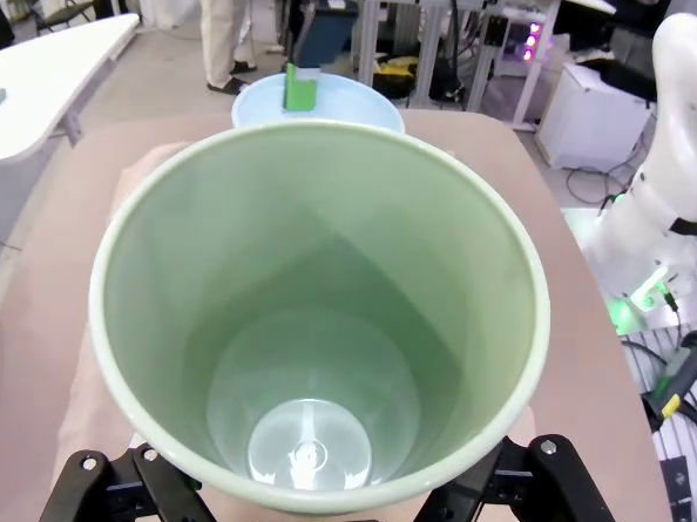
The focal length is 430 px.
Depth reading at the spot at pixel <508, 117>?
85.8in
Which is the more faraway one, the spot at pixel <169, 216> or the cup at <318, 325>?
the cup at <318, 325>
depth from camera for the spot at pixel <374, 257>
5.5in
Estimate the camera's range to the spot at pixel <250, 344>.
6.2in
